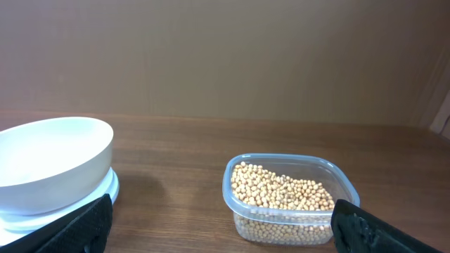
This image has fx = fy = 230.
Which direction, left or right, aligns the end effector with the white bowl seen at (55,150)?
left
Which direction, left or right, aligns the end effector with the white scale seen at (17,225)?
left
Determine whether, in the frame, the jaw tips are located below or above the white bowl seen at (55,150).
below
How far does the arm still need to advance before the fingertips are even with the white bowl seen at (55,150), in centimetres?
23.9
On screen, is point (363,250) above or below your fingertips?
below
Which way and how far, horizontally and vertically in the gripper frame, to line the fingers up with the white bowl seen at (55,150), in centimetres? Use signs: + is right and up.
[-27.0, -11.4]
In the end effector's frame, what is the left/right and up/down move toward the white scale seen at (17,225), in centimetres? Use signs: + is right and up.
[-23.6, -14.0]
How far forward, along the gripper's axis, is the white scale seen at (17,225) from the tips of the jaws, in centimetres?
11.6
